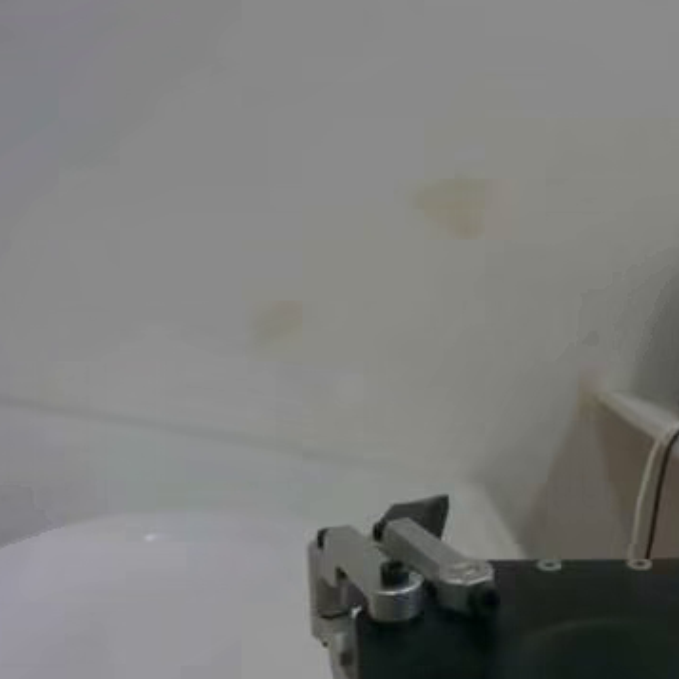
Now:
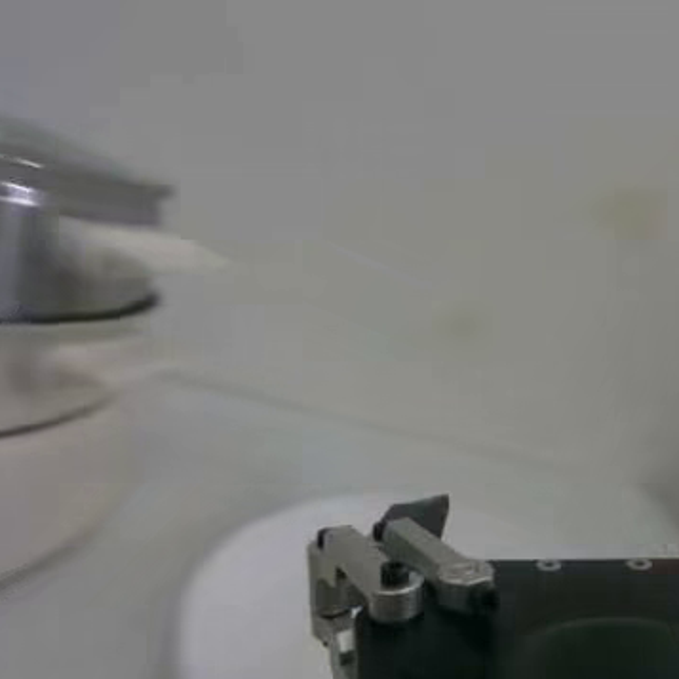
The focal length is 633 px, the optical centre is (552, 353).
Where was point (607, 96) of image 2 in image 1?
[424, 78]
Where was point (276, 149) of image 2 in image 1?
[23, 112]
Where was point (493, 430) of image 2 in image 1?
[308, 431]
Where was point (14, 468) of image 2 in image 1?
out of view
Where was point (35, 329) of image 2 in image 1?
out of view
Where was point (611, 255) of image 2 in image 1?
[432, 245]
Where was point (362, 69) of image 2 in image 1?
[134, 27]
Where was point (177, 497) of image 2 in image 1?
out of view
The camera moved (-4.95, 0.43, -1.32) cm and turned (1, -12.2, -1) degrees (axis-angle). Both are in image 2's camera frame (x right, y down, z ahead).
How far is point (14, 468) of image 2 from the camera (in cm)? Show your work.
Match in image 1: out of view, so can't triangulate
Depth by eye ≈ 30.2 cm
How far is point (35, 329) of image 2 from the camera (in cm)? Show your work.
Match in image 1: out of view, so can't triangulate
Depth by eye ≈ 28.5 cm
